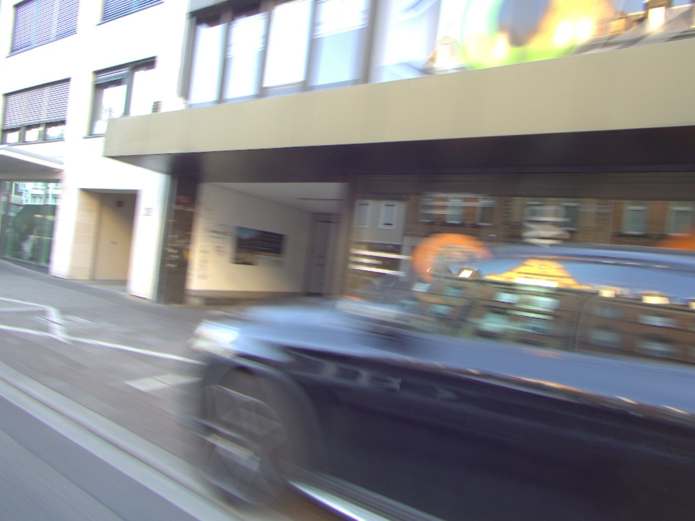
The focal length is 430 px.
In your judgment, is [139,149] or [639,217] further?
[139,149]

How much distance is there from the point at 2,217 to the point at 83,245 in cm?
578

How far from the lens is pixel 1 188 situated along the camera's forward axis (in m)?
16.9

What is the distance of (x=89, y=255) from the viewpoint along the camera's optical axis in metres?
13.4

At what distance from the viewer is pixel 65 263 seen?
13.1 metres

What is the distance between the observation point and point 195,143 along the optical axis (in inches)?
295

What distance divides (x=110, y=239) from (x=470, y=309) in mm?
13637

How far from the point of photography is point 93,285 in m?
12.9

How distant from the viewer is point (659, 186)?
17.2 ft

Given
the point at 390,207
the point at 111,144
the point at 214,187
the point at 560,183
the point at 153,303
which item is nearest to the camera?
the point at 560,183

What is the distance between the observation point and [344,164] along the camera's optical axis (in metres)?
6.83

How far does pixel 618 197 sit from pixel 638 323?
4969mm

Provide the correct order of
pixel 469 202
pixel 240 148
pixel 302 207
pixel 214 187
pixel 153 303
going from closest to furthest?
pixel 240 148
pixel 469 202
pixel 153 303
pixel 214 187
pixel 302 207

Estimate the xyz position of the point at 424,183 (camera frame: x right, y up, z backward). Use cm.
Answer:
(124, 119, -683)

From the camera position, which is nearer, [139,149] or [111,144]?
[139,149]

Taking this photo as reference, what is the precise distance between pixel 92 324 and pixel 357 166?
17.1 ft

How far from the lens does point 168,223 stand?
10408 millimetres

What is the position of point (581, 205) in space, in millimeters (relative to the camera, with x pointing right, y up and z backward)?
(3654, 830, -6517)

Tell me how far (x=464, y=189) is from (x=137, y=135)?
6.27 metres

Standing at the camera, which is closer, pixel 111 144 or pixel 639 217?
pixel 639 217

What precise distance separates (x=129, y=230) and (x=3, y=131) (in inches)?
267

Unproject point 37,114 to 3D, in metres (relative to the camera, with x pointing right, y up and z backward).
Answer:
(-10.34, 4.68, -15.09)

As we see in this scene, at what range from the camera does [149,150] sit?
27.3 ft
